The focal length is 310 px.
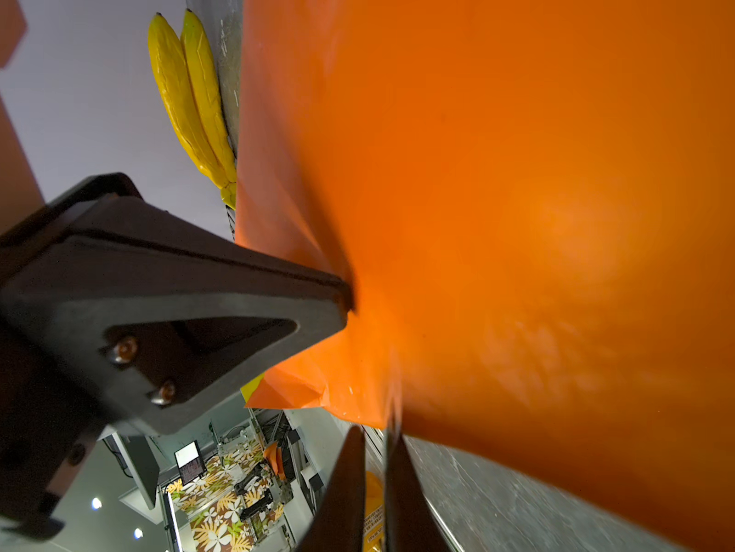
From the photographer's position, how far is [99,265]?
8.3 cm

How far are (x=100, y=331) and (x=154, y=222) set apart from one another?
0.03 metres

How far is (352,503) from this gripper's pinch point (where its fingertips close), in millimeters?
30

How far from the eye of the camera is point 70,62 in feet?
1.37

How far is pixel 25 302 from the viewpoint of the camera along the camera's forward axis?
7.3cm

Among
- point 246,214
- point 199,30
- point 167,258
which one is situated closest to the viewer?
point 167,258

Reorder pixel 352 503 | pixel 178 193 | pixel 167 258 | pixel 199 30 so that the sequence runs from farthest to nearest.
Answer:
pixel 178 193 > pixel 199 30 > pixel 167 258 > pixel 352 503

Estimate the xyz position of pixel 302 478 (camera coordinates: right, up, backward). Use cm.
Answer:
(-17.8, -51.6, -86.8)

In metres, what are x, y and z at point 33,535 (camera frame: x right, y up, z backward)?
(-0.090, -0.066, -0.088)

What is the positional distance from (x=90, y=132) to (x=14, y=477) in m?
0.58

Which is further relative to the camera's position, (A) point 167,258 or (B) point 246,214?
(B) point 246,214

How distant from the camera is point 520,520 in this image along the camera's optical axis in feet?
0.61

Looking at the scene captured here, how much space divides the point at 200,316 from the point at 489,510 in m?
0.22

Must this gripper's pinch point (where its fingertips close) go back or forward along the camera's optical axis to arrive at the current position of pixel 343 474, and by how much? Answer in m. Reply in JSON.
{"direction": "back", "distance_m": 0.023}

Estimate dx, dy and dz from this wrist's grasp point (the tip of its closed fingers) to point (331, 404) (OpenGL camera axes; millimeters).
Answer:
(-17, -10, -54)

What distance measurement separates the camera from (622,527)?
13.1 cm

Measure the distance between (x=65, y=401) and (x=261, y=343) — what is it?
0.182 ft

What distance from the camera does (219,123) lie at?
0.43m

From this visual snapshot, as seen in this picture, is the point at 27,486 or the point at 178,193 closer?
the point at 27,486

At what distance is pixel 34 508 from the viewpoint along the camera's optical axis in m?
0.09

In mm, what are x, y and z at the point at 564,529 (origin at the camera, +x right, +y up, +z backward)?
(100, -120, -159)

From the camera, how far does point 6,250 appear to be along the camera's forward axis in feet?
0.28

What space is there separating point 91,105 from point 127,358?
56.2 cm

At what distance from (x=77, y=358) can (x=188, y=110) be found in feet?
1.36

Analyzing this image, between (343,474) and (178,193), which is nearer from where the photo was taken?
(343,474)

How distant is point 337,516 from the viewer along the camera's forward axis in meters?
0.06

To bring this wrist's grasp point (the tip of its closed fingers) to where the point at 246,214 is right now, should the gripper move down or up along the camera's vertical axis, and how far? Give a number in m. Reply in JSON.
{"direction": "up", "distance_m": 0.077}
